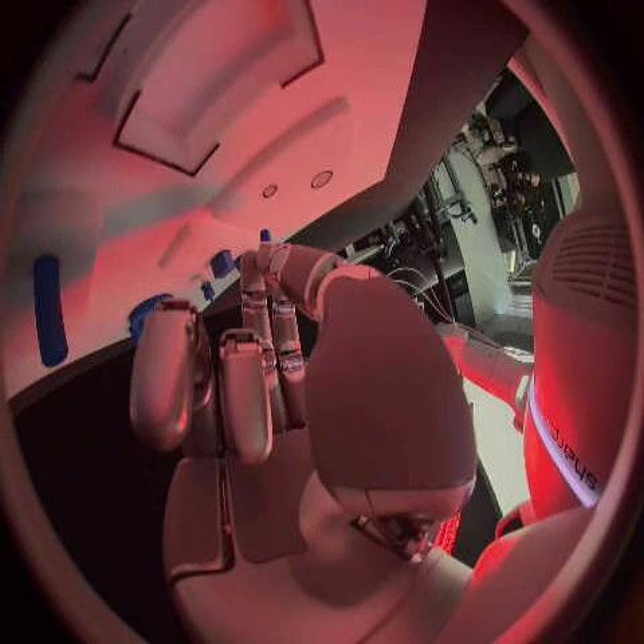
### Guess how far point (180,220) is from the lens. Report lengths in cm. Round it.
10cm

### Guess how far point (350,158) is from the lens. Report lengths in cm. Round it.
14cm

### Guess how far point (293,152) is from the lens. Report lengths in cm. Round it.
10cm

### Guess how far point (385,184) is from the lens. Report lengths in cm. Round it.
24cm

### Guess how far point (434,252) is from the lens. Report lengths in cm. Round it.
51cm

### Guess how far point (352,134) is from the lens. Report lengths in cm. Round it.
11cm

